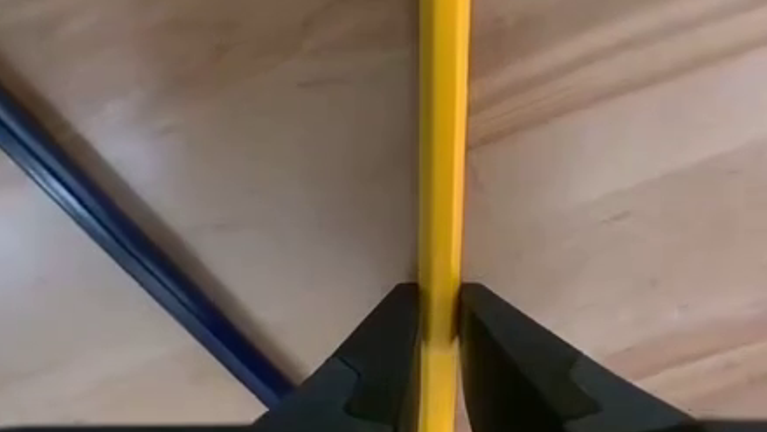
**Question:** Pulling the dark blue pencil at pixel x=49, y=172 toward the side edge of the photo it's farthest from: left or right? Format: JSON
**Answer:** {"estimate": "right"}

**Question:** From the camera's view, would pushing the yellow pencil at pixel x=444, y=69 on its left side make it slide toward the dark blue pencil at pixel x=49, y=172? Format: JSON
**Answer:** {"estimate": "no"}

